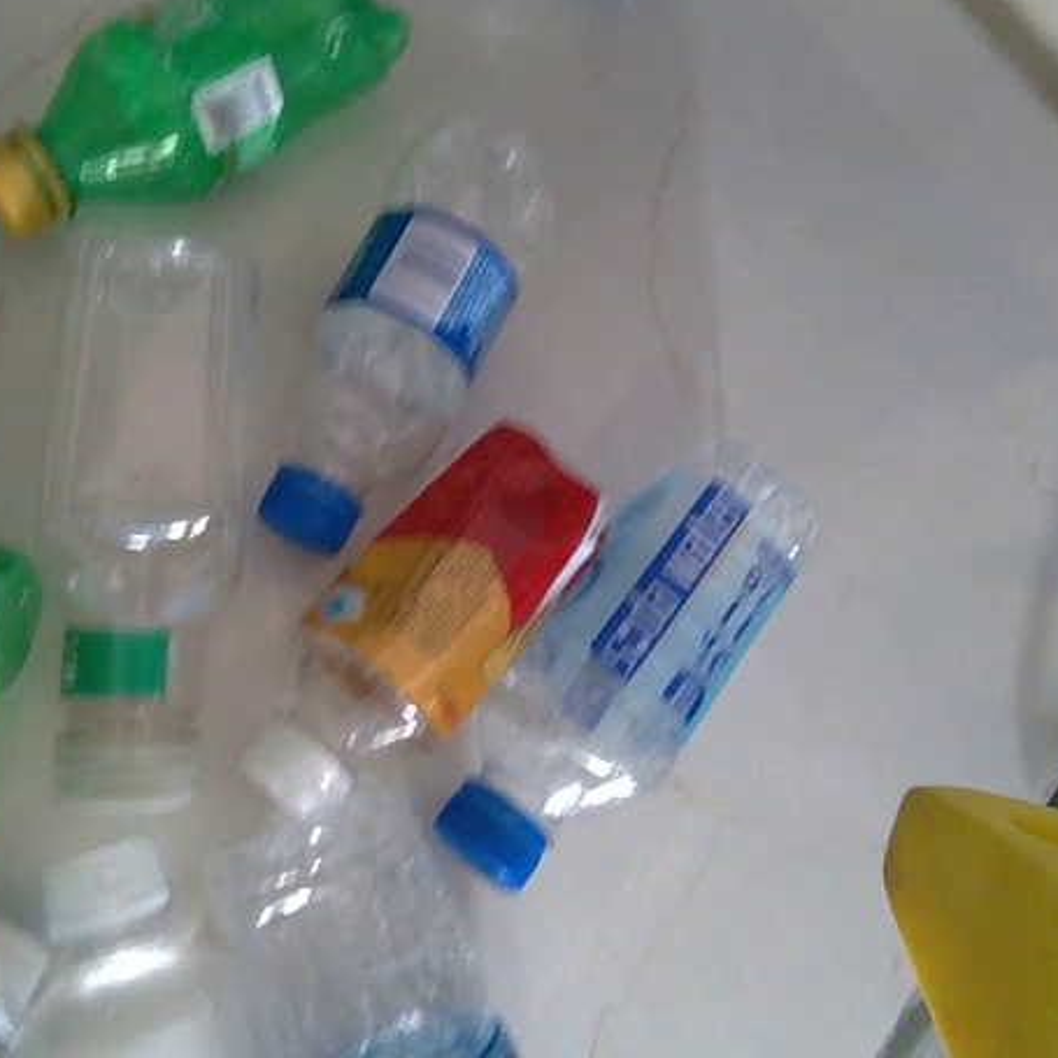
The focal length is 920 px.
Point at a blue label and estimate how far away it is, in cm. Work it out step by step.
Position in the image: (422, 268)
Edges: (364, 242), (504, 321)
Span in the image = √((504 - 364)² + (321 - 242)²) = 161 px
Actual span ≈ 5.3 cm
Distance from the camera = focal length × actual span / span in the image = 920 × 5.3 / 161 = 30.3 cm
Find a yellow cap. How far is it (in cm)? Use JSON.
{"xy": [12, 173], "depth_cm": 27.8}
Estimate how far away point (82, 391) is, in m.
0.26
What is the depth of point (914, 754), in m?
0.36
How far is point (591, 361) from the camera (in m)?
0.37
